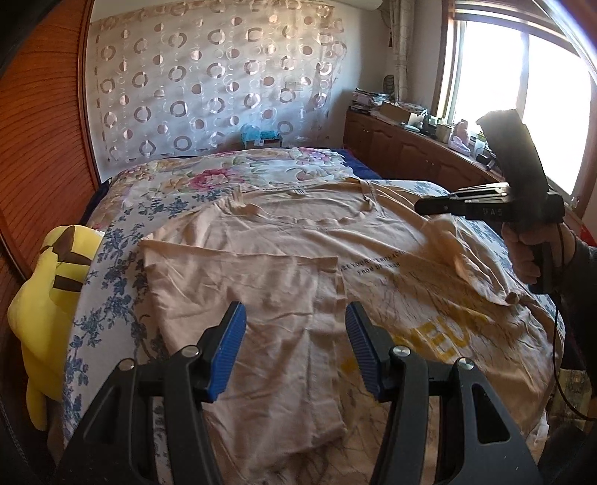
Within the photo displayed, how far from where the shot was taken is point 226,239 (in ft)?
0.823

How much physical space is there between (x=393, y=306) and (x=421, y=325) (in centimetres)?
3.5

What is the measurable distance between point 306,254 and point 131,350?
0.646ft

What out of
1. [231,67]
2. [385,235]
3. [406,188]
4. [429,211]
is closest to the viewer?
[429,211]

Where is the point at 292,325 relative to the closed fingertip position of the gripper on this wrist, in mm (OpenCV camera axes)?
(-3, 28, 46)

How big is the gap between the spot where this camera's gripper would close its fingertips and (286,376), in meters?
0.059

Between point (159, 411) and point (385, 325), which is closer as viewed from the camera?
point (159, 411)

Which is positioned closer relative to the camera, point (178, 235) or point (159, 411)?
point (159, 411)

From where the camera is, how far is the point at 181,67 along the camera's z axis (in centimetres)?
120.3

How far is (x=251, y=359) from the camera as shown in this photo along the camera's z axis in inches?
5.98

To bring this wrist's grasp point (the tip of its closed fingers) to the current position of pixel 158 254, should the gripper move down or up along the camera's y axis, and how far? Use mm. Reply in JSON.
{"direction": "up", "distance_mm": 28}

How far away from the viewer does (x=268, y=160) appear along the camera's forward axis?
3.922 feet

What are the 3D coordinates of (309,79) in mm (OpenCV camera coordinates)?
(111, -1473, 1618)

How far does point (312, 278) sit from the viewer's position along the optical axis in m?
0.219

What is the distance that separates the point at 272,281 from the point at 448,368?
0.168 meters

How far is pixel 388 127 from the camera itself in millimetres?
1545

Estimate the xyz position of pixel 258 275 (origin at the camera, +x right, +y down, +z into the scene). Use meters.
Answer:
(-0.036, 0.026, 0.215)

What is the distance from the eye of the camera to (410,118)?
1393 millimetres

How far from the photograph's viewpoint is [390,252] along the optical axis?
0.840 ft

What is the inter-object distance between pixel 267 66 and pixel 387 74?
1.241 meters

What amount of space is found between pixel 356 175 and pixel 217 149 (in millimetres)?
1289

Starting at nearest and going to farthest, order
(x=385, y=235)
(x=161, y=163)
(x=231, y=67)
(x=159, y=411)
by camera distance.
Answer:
(x=159, y=411)
(x=385, y=235)
(x=161, y=163)
(x=231, y=67)

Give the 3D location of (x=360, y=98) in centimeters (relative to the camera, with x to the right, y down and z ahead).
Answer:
(59.8, -139.1, 175.5)

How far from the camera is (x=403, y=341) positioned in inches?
6.64

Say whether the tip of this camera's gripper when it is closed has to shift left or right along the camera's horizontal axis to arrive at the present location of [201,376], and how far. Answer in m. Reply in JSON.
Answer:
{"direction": "left", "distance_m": 0.032}

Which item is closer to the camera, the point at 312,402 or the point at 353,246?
the point at 312,402

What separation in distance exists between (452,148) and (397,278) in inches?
59.72
